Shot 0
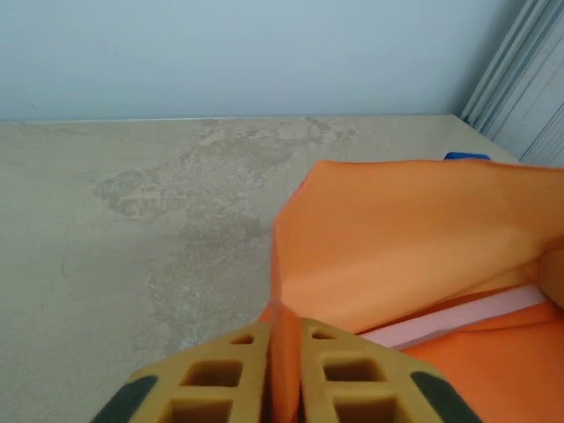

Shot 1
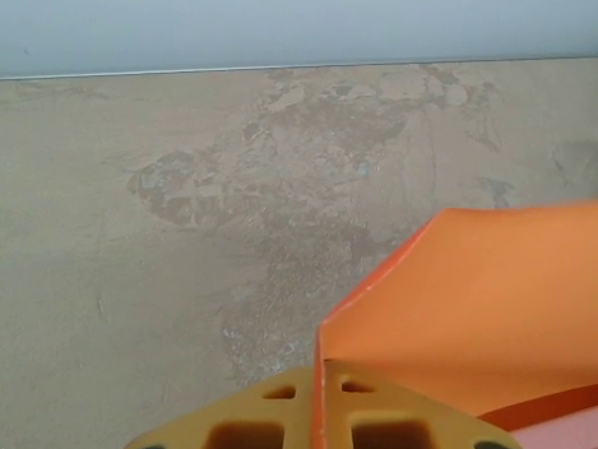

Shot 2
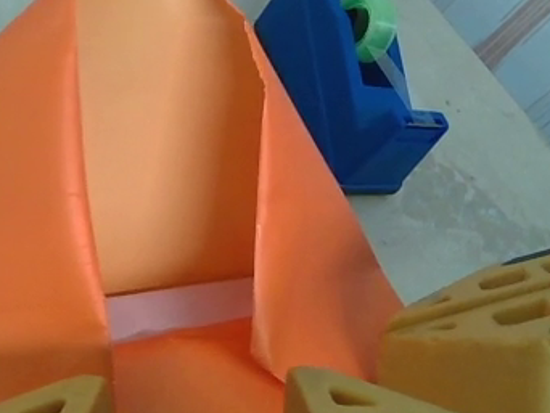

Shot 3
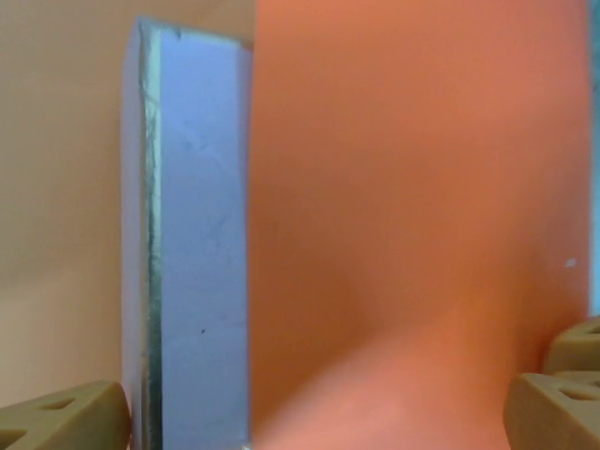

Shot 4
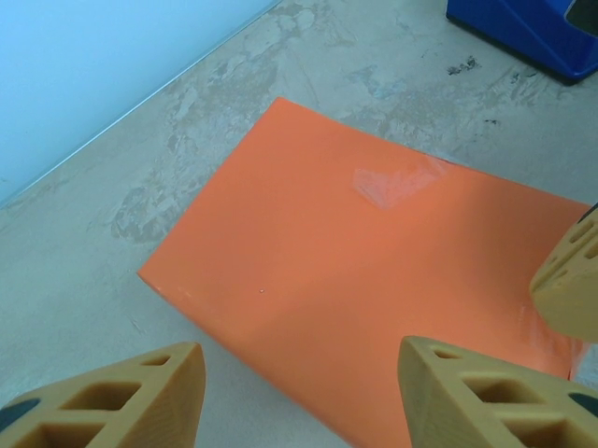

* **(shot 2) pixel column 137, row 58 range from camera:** 112 mm
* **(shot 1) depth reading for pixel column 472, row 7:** 586 mm
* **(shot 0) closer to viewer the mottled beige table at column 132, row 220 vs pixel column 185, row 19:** the mottled beige table at column 132, row 220
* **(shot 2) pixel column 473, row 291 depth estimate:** 138 mm
